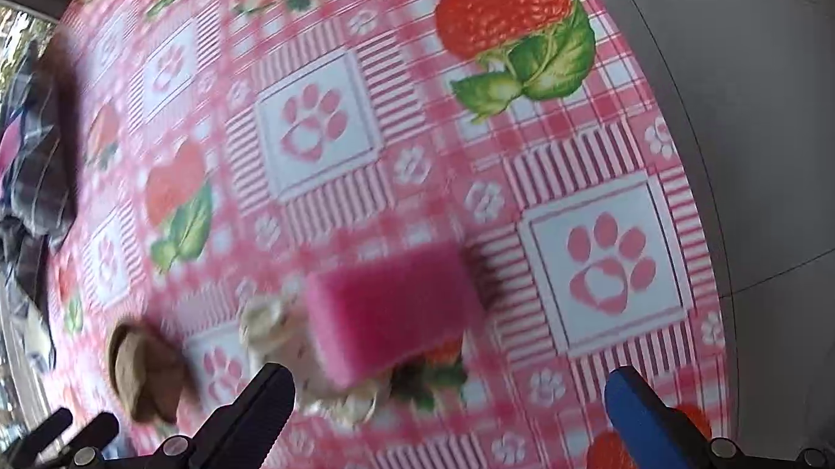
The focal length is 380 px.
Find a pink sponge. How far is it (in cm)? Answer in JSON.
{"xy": [377, 314], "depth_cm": 13.8}
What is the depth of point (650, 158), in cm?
15.5
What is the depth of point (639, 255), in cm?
16.3
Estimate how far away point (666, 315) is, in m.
0.161
